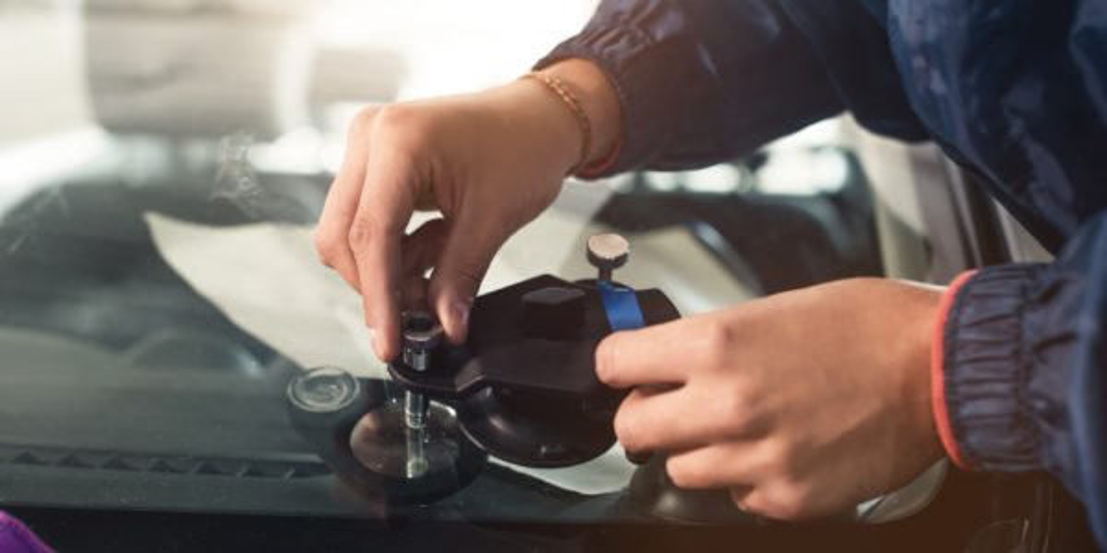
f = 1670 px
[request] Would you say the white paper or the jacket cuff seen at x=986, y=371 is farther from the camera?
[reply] the white paper
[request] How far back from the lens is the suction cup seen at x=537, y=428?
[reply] 74 cm
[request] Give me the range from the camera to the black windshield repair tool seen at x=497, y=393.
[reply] 75 cm
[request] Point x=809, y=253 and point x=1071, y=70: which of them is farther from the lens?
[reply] point x=809, y=253
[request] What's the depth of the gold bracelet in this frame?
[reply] 82 cm
